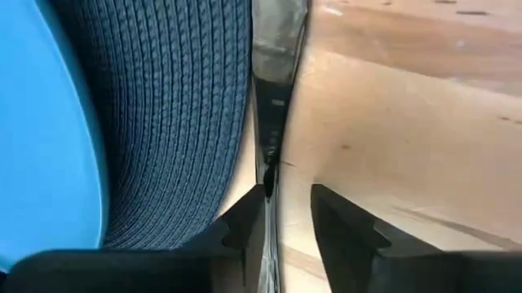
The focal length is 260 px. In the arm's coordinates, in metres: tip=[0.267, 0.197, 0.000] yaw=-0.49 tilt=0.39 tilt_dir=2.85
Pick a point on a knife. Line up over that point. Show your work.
Knife: pixel (276, 74)
Going straight down, the gripper lands at: (290, 186)
Offset right in the picture ≈ -0.008 m
Offset up in the picture ≈ 0.047 m
Picture right, in the arm's axes = (cos(yaw), sin(yaw)) = (cos(-0.49), sin(-0.49)) = (0.882, -0.471)
Picture up, in the arm's axes = (-sin(yaw), cos(yaw)) = (0.471, 0.882)
Move = offset right × picture right + offset up × picture up = -0.008 × (0.882, -0.471) + 0.047 × (0.471, 0.882) = (0.015, 0.045) m
Target = tip + move = (0.267, 0.197) + (0.015, 0.045) = (0.282, 0.242) m
Length of the move = √(0.015² + 0.045²) = 0.047 m
Lined up before the move (within 0.02 m)? 0.047 ≥ 0.02, so no
